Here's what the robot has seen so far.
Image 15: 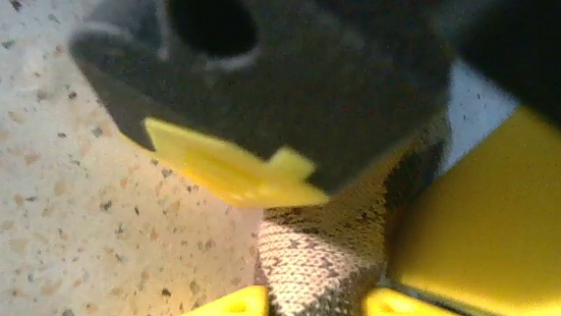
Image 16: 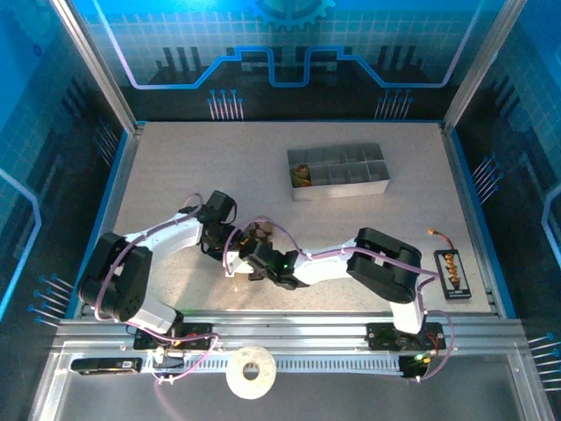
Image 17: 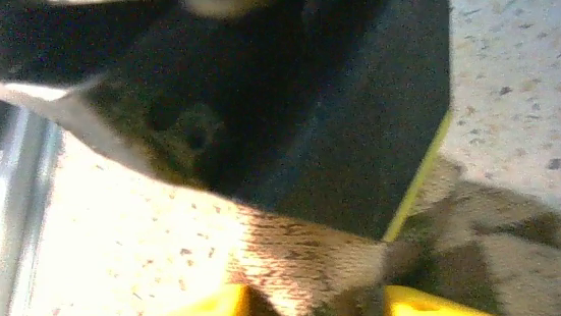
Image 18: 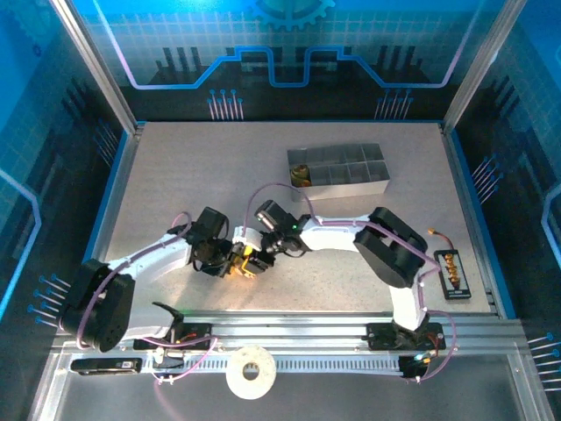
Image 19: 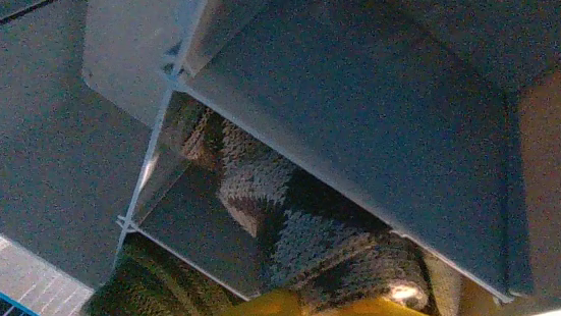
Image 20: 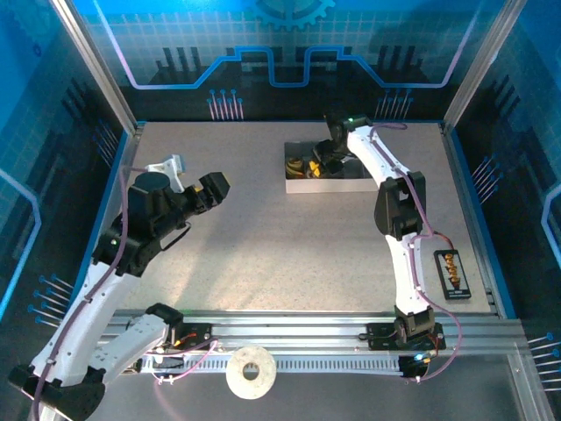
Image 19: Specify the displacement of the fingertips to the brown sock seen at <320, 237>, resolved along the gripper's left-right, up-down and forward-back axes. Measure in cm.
0.0 centimetres to the right, 2.2 centimetres up and 0.3 centimetres back, gripper frame.

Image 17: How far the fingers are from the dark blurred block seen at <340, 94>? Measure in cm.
5.8 centimetres.

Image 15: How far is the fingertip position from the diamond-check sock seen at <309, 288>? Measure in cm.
The diamond-check sock seen at <309, 288> is 1.1 centimetres away.

